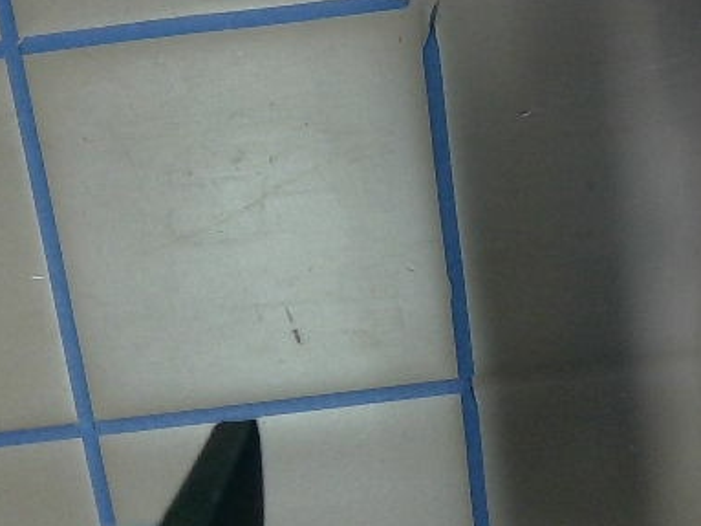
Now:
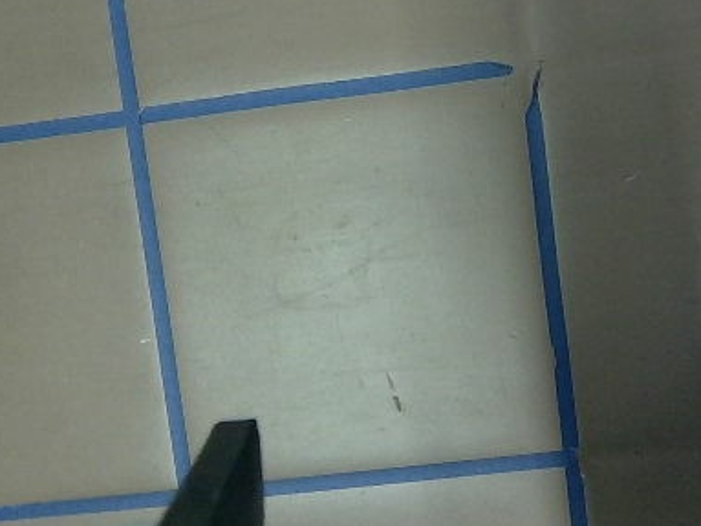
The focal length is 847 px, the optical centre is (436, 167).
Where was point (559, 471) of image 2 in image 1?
[454, 398]
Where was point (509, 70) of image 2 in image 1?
[407, 2]
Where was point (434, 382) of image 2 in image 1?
[333, 314]
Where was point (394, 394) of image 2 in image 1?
[293, 328]
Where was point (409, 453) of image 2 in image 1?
[309, 383]
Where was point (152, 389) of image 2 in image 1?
[47, 326]
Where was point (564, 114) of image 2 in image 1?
[462, 48]
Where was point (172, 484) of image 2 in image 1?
[72, 420]
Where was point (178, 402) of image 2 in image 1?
[74, 338]
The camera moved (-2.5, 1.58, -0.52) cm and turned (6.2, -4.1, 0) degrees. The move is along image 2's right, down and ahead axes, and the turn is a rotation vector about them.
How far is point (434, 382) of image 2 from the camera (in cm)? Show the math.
Same point in image 1: (333, 314)
Lens distortion: small
Without the rotation = (333, 314) rotated by (-6.2, 4.1, 0) degrees = (392, 409)
Parallax in x = 392 - 434 = -42 px
Pixels from centre = 392 - 436 = -44 px
Depth = (focal length * move right - pixels from centre * move ahead) / parallax = (847 * (-2.5) - (-44) * (-0.52)) / (-42) = (-2117.5 - 22.88) / (-42) = -2140.38 / (-42) = 51.0 cm
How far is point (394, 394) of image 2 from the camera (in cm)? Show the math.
Same point in image 1: (293, 328)
Lens distortion: small
Without the rotation = (293, 328) rotated by (-6.2, 4.1, 0) degrees = (352, 423)
Parallax in x = 352 - 394 = -42 px
Pixels from centre = 352 - 436 = -84 px
Depth = (focal length * move right - pixels from centre * move ahead) / parallax = (847 * (-2.5) - (-84) * (-0.52)) / (-42) = (-2117.5 - 43.68) / (-42) = -2161.18 / (-42) = 51.5 cm
